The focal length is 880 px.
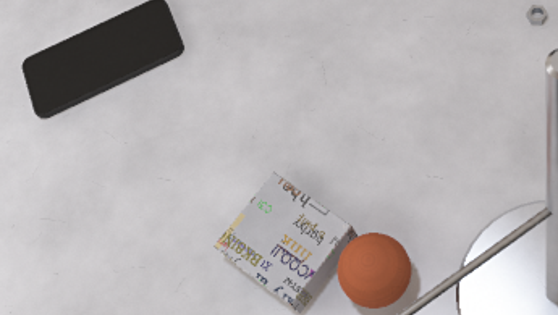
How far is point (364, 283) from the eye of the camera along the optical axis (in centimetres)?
65.8

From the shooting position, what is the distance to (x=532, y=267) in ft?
2.182

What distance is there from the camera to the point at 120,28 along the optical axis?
2.839 feet

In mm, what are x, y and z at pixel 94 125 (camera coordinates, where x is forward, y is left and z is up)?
(839, 167, 31)

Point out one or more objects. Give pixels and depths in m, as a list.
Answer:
- ball [374, 270]: 0.656 m
- phone [102, 57]: 0.857 m
- box [287, 241]: 0.712 m

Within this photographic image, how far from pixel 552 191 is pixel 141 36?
508 millimetres

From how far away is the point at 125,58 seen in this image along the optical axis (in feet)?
2.787

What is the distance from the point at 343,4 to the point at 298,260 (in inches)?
10.10

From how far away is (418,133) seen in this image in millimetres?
749

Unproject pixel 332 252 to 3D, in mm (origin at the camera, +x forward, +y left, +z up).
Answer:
(701, -42, -74)

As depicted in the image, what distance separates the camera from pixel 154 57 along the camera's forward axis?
2.761 ft

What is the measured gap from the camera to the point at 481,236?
685 mm

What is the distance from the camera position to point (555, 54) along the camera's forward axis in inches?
13.24

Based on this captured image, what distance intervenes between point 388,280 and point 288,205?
11.1cm

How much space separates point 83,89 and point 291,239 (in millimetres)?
268
